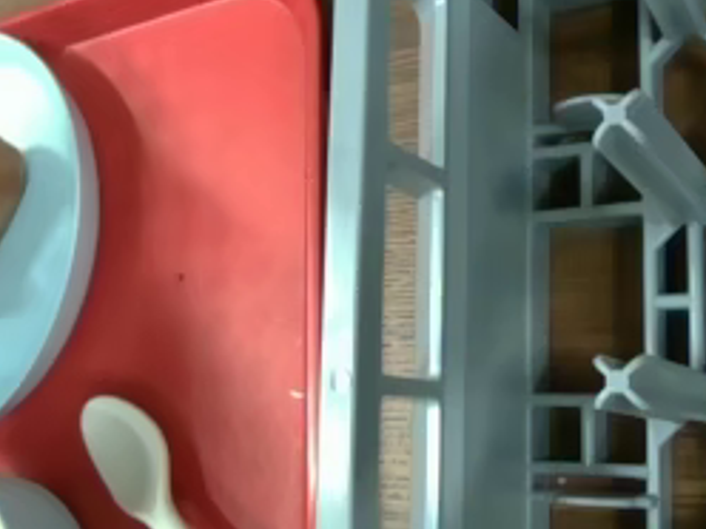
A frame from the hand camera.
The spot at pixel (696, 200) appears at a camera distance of 8.8 in.
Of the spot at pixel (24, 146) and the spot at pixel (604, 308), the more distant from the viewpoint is the spot at pixel (24, 146).
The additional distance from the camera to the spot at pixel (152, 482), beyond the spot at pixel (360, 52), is 4.7 in.
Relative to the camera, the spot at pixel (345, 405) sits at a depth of 7.5 in.
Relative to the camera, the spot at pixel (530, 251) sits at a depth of 10.3 in.
